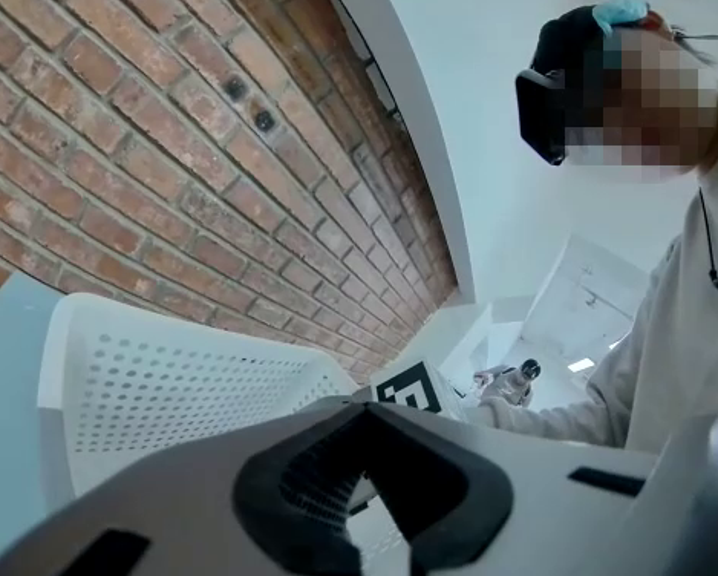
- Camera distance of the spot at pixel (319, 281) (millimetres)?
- approximately 559mm
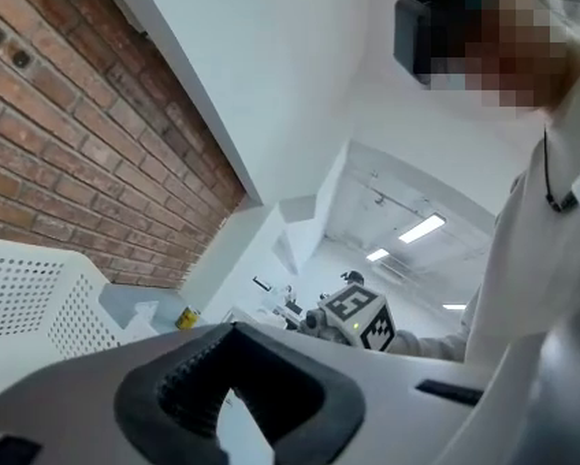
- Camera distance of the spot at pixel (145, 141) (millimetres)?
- approximately 438mm
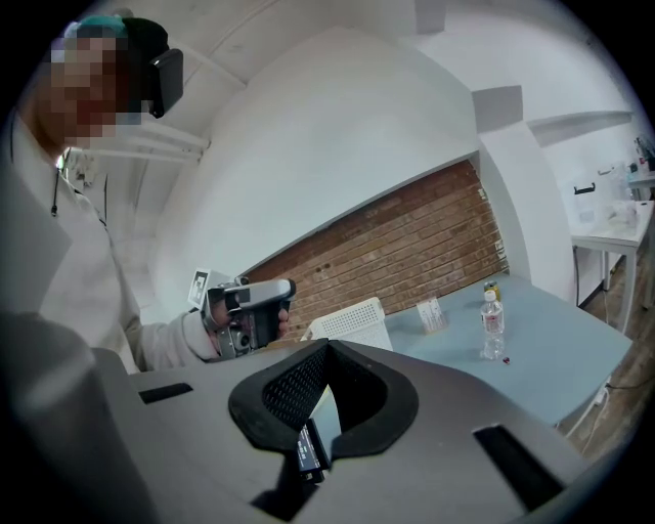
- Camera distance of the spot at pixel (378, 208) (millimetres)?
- approximately 703mm
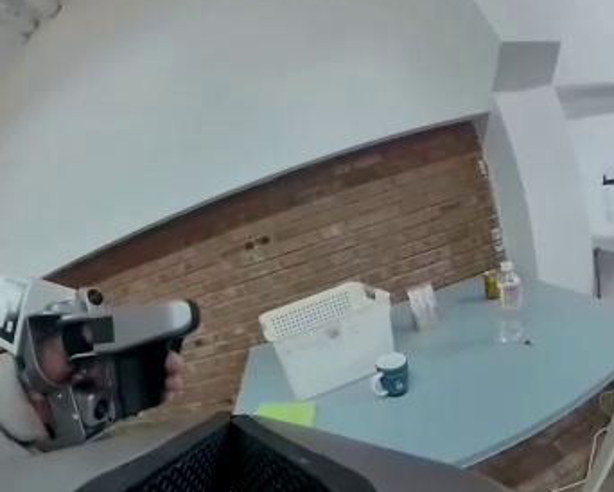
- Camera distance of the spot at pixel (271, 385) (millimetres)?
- approximately 746mm
